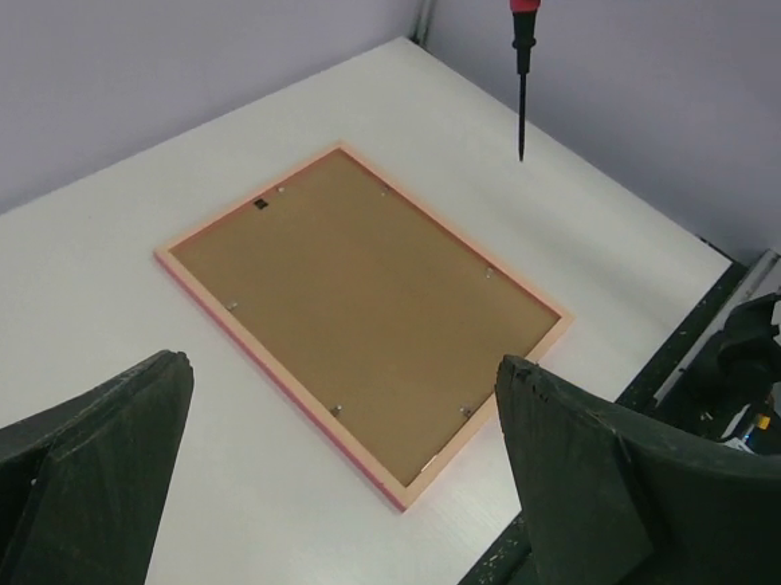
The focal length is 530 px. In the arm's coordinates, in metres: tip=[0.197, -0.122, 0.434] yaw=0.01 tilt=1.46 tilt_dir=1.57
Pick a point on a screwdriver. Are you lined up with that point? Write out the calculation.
Screwdriver: pixel (522, 7)
Spot straight below the gripper: (304, 560)
Error right in the picture: about 0.121 m
Error up in the picture: about 0.280 m
Picture right, in the arm's axes = (cos(yaw), sin(yaw)) = (cos(0.01), sin(0.01)) = (1.000, 0.010)
Picture up, in the arm's axes = (-sin(yaw), cos(yaw)) = (-0.010, 1.000)
Move = error right * picture right + error up * picture up = 0.121 * (1.000, 0.010) + 0.280 * (-0.010, 1.000) = (0.118, 0.281) m
Goal = tip + move = (0.197, -0.122) + (0.118, 0.281) = (0.315, 0.159) m
Length of the move = sqrt(0.118^2 + 0.281^2) = 0.305 m
Lined up (within 0.02 m)? 0.305 >= 0.02, so no
